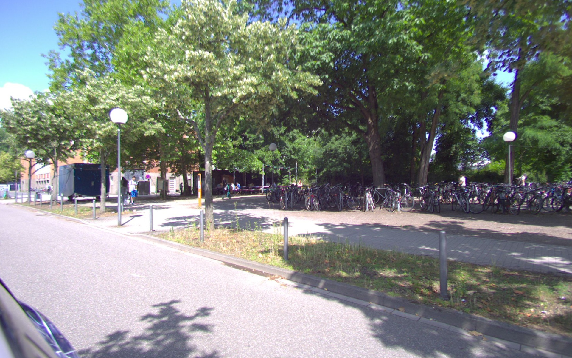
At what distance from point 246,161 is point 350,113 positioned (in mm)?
19678

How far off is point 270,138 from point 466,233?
3106cm

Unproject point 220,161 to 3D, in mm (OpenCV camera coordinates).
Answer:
(-5559, -1475, 27292)

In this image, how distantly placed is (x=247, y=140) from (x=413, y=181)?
20.0 metres

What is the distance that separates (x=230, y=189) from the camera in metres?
32.5

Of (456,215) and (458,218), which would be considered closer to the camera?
(458,218)

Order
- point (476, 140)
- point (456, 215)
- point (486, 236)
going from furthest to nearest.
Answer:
point (476, 140), point (456, 215), point (486, 236)

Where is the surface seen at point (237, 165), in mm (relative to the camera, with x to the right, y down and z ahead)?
(-4037, -1133, 27069)

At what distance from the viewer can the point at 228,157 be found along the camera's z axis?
2794 centimetres

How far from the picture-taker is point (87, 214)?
14.4 m

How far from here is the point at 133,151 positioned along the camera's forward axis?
24764 mm

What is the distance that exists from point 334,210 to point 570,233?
25.0 ft

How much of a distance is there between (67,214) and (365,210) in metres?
14.1

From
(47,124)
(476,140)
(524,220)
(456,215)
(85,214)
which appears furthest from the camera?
(476,140)

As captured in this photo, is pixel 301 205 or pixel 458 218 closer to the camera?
pixel 458 218

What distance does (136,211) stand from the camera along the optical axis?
1547 cm

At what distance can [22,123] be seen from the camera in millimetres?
18684

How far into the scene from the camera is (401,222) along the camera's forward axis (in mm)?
9610

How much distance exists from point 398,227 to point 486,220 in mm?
2951

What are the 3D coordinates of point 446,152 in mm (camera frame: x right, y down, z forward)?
(17717, -2666, 31937)

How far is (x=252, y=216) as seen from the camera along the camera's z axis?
1173cm

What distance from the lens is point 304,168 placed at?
1531 inches

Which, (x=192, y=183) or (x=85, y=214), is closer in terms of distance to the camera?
(x=85, y=214)
